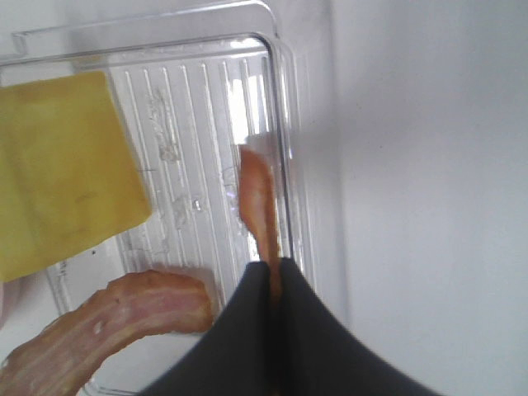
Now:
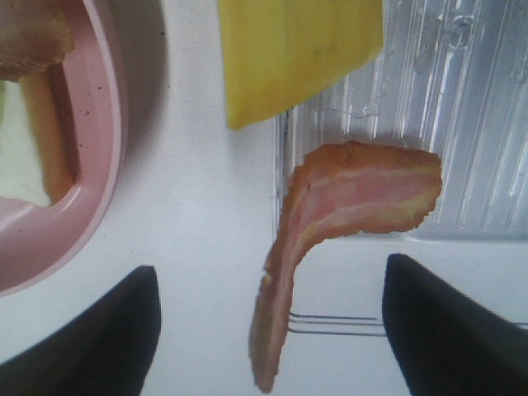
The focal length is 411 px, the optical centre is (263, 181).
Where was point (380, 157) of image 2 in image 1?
[166, 280]
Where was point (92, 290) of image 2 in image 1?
hidden
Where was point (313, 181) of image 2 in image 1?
[111, 298]
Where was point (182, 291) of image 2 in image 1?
hidden
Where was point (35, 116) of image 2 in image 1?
out of view
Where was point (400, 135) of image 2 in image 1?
[184, 265]
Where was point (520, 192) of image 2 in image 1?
hidden
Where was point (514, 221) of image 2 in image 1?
hidden
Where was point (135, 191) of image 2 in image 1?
[40, 298]
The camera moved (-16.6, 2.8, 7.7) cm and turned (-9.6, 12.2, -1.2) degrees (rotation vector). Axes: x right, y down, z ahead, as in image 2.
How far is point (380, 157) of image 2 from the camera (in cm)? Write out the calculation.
In image 1: (166, 280)
Lens distortion: small
Corrected for the turn = (166, 280) rotated by (9.6, -12.2, 1.2) degrees = (70, 211)
Disparity in x = 70 − 380 = -310 px
Pixels from centre = 70 − 263 = -193 px
Depth = (focal length × move right − pixels from centre × move ahead) ÷ disparity = (411 × (-16.6) − (-193) × 7.7) ÷ (-310) = (-6822.6 − (-1486.1)) ÷ (-310) = -5336.5 ÷ (-310) = 17.2 cm
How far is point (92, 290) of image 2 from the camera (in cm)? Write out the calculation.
In image 1: hidden, so can't triangulate
Estimated depth ≈ 22.7 cm
